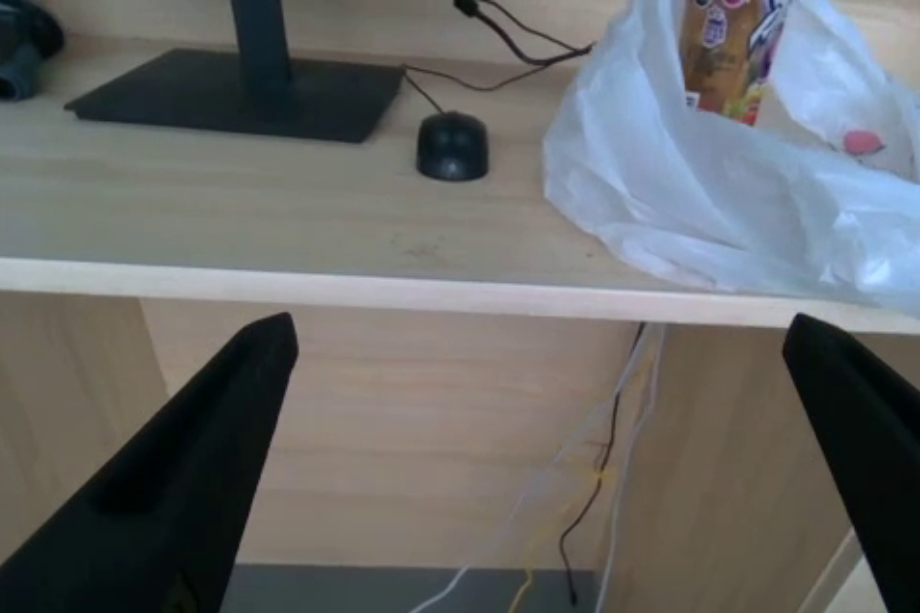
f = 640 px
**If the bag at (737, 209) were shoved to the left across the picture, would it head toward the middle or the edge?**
the middle

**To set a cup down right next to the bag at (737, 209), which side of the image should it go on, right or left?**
right

